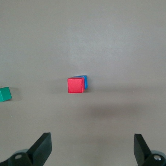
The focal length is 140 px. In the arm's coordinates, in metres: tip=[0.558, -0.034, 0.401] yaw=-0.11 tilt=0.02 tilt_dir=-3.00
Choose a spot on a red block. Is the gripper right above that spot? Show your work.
Red block: at (75, 85)
Spot straight below the gripper: (101, 88)
Gap right in the picture ~ -0.084 m
Gap up in the picture ~ 0.025 m
Picture right, in the arm's axes = (cos(yaw), sin(yaw)) = (cos(-0.11), sin(-0.11)) = (0.994, -0.110)
Picture up, in the arm's axes = (-sin(yaw), cos(yaw)) = (0.110, 0.994)
Move = gap right * picture right + gap up * picture up = -0.084 * (0.994, -0.110) + 0.025 * (0.110, 0.994) = (-0.081, 0.034) m
Goal = tip + move = (0.558, -0.034) + (-0.081, 0.034) = (0.477, 0.000) m
Length of the move = sqrt((-0.081)**2 + 0.034**2) = 0.088 m
Lined up (within 0.02 m)? 0.088 >= 0.02, so no
